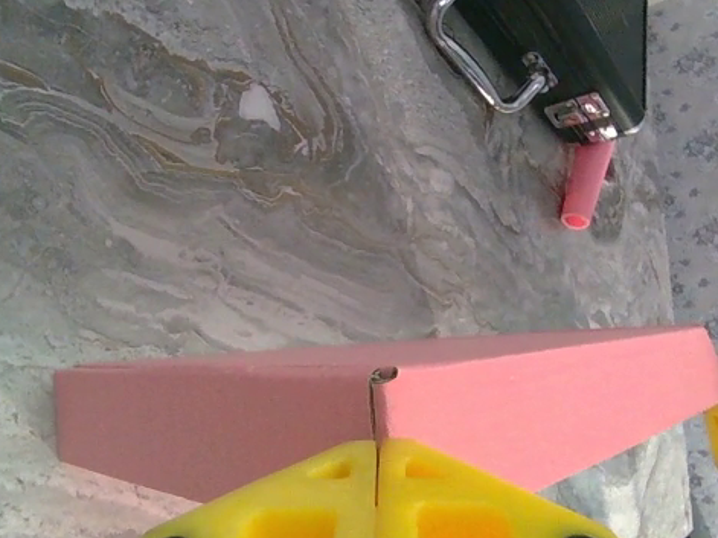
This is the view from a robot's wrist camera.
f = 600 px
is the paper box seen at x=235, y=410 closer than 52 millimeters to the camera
no
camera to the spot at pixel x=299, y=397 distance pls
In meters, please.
0.108 meters
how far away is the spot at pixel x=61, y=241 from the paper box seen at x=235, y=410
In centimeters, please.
10.0 centimeters
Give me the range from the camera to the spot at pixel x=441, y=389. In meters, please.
0.107 meters
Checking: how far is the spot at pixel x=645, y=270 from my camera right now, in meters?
0.611 meters
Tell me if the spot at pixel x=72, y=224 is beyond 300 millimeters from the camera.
no
